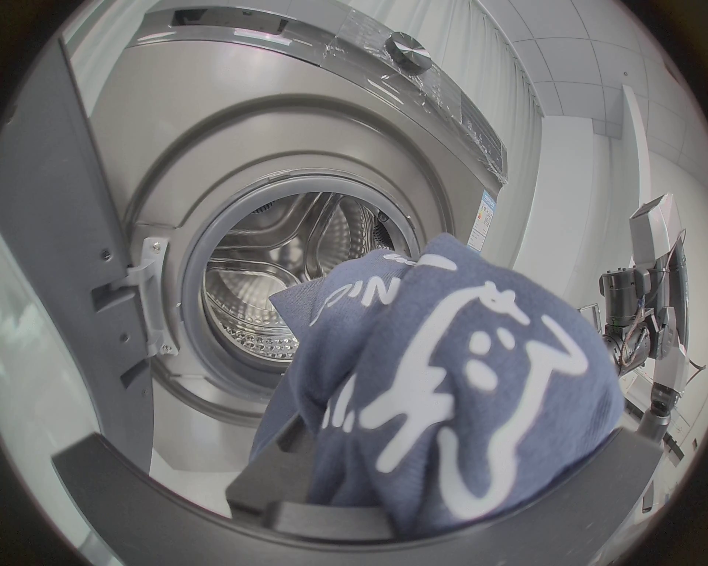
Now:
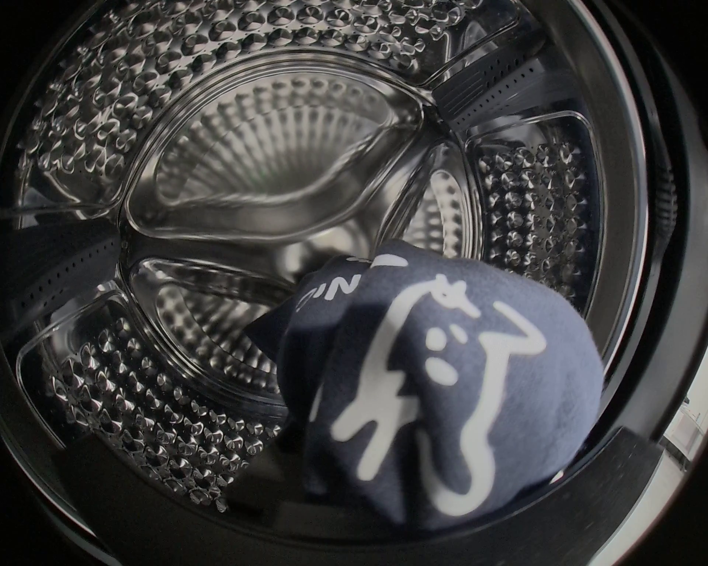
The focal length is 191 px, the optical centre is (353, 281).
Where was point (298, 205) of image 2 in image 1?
[272, 230]
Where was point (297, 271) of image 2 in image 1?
[275, 258]
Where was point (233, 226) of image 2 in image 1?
[245, 242]
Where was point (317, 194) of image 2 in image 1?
[280, 224]
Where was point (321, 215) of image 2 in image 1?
[282, 234]
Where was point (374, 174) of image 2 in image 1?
[304, 211]
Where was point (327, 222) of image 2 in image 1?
[285, 236]
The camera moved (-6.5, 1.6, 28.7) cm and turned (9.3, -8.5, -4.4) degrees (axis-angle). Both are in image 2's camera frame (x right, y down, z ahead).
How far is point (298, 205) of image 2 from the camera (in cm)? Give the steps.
In image 1: (272, 230)
Lens distortion: small
With the camera's turn undone = (272, 230) rotated by (-9.3, 8.5, 4.4) degrees = (308, 259)
Parallax in y = 259 - 205 = 54 px
Pixels from centre = 259 - 281 = -22 px
Depth = (focal length · move down - pixels from centre · move ahead) / parallax = (191 · 1.6 - (-22) · 28.7) / 54 = (305.6 - (-631.4)) / 54 = 937 / 54 = 17.4 cm
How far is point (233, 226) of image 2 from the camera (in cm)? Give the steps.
In image 1: (245, 242)
Lens distortion: too large to triangulate
Depth by eye ≈ 17.1 cm
